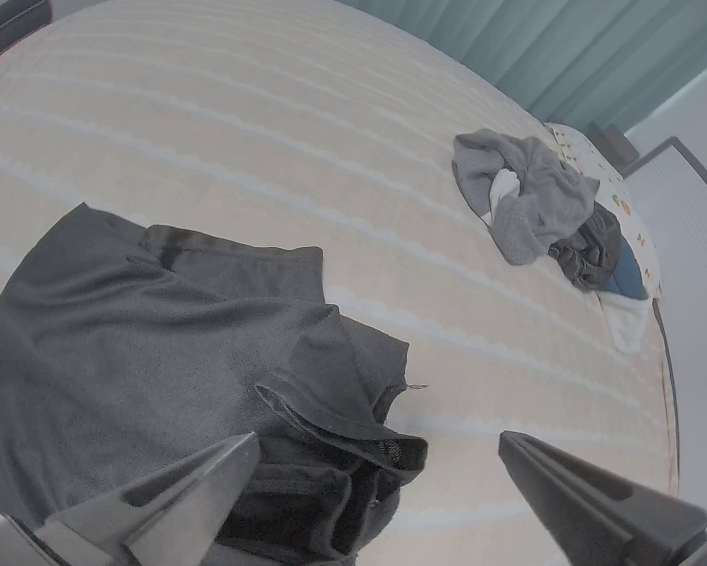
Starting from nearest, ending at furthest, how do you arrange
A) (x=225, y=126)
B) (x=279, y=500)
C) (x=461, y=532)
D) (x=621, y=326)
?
(x=279, y=500), (x=461, y=532), (x=225, y=126), (x=621, y=326)

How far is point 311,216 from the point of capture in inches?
9.04

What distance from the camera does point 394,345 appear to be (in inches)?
7.21

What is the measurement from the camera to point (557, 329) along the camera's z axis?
29.2 cm

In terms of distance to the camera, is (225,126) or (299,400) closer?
(299,400)

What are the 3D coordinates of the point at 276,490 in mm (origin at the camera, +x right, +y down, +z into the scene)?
(-45, 114, 120)

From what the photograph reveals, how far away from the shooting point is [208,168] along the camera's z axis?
217mm

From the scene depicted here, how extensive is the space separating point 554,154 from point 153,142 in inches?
21.14

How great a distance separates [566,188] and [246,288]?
0.404m

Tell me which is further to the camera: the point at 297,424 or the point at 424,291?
the point at 424,291

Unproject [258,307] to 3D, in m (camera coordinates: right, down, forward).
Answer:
(-0.060, 0.014, 0.163)

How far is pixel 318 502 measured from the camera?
4.84 inches

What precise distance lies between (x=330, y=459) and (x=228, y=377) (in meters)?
0.078

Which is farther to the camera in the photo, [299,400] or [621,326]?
[621,326]

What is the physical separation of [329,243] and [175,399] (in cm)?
15.9

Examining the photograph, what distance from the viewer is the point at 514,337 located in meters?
0.254

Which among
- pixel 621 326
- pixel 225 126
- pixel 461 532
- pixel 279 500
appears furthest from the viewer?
pixel 621 326

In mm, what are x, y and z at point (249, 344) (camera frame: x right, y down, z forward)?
(-63, 36, 153)

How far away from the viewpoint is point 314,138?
279 millimetres

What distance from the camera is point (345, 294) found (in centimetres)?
20.8

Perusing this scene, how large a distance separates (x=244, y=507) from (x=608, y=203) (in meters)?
0.913

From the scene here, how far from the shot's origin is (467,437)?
0.187 m

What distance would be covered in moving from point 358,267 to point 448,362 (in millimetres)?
113
